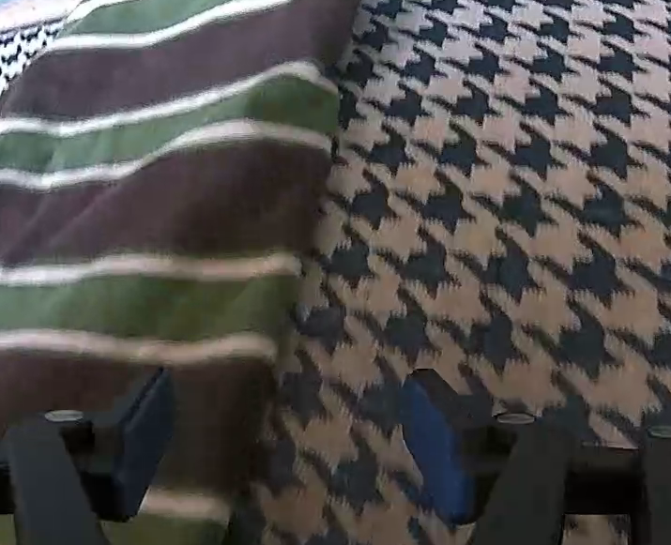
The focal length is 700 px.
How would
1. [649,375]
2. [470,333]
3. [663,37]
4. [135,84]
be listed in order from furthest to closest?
[135,84], [663,37], [470,333], [649,375]

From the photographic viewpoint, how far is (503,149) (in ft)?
0.728

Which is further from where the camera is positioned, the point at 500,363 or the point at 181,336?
the point at 181,336

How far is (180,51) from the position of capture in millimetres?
283

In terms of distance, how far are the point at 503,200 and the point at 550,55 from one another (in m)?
0.070

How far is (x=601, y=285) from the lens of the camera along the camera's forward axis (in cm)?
18.4

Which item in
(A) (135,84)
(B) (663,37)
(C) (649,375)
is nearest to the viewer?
(C) (649,375)

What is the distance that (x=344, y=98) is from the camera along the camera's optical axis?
262 millimetres

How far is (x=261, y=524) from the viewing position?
177 millimetres

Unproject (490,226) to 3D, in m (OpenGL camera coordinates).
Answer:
(0.047, 0.013, -0.208)

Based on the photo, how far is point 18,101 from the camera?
29.0cm

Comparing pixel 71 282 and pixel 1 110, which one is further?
pixel 1 110

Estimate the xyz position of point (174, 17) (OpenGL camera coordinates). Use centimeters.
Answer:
(-7.2, 11.5, -29.6)

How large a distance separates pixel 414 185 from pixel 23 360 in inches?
5.70

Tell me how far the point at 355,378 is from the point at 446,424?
0.093m

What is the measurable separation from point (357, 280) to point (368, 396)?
0.129 feet

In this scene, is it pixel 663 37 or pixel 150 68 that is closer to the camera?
pixel 663 37

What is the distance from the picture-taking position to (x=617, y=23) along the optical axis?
0.790 feet

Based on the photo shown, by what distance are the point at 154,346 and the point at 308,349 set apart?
0.157 ft

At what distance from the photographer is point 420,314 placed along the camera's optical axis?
0.199m

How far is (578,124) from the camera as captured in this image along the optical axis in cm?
21.8

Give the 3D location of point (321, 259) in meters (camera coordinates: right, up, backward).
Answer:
(-0.004, 0.004, -0.222)
